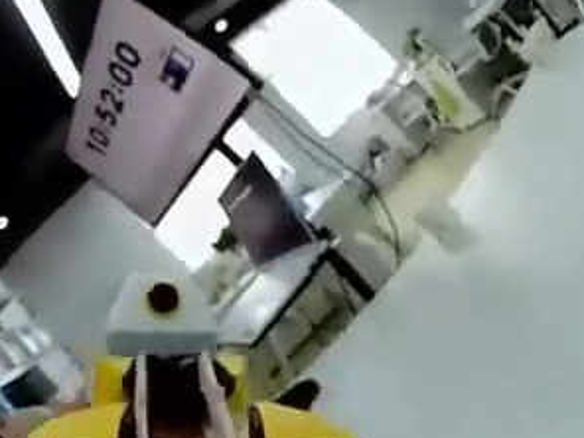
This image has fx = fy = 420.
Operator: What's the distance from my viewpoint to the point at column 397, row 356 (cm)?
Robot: I'd estimate 52.4 centimeters.
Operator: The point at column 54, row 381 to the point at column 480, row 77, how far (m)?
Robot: ~4.373 meters
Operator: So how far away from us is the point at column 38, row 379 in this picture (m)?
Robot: About 2.460 meters.
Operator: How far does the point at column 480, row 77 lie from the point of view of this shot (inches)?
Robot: It's roughly 132.8 inches from the lens.
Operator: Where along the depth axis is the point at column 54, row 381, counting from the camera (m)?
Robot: Roughly 2.633 meters from the viewpoint.
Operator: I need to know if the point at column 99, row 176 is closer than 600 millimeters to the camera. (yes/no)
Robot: no
